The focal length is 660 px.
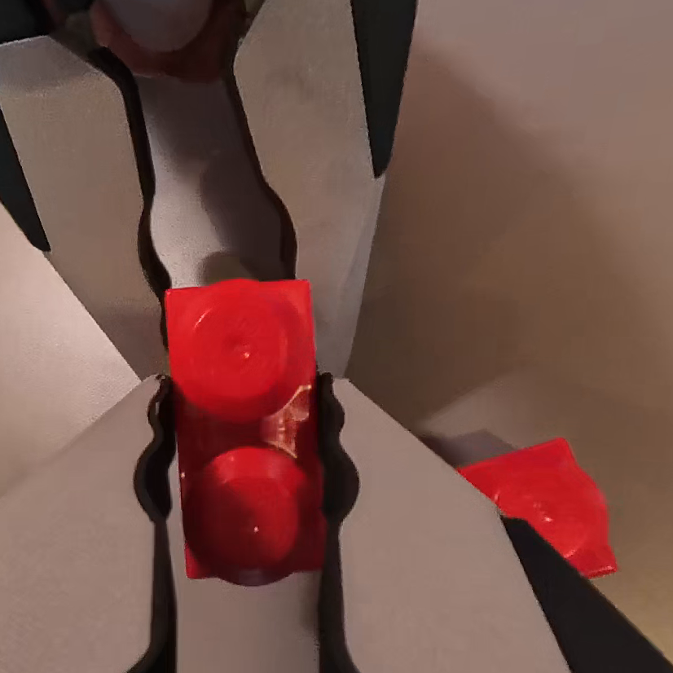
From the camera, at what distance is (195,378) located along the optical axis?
0.12 m

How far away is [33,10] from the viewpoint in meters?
0.13

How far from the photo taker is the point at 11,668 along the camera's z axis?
0.204ft

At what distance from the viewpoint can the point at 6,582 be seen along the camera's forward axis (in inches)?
2.89

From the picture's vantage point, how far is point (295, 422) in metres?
0.13

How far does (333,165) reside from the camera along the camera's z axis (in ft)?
0.49

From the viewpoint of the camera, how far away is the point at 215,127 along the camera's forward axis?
0.24 m

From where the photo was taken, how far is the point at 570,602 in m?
0.08

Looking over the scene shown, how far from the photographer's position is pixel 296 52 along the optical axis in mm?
140
